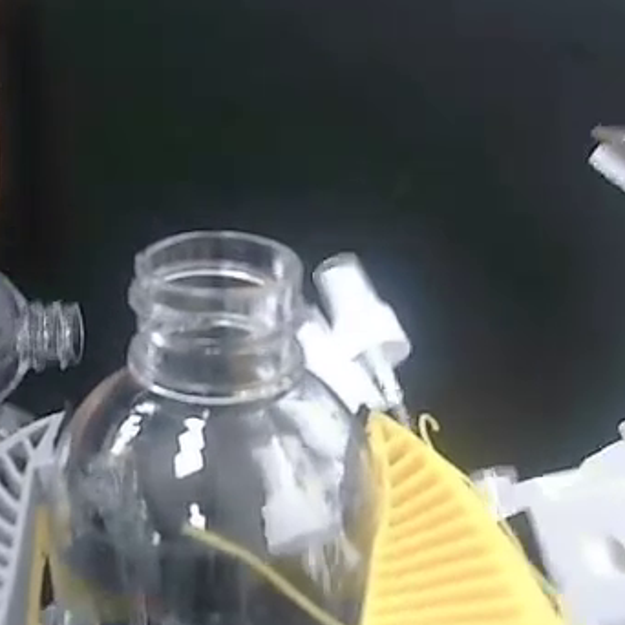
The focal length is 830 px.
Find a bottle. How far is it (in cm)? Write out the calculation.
Location: (207, 485)
Edges: (50, 500), (364, 500)
Apparent size = 364 − 50 = 314 px
Actual size ≈ 4.2 cm
Depth = focal length × actual size ÷ apparent size = 830 × 4.2 ÷ 314 = 11.1 cm
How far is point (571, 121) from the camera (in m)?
0.45
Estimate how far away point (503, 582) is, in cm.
9.3
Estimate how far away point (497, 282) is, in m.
0.36
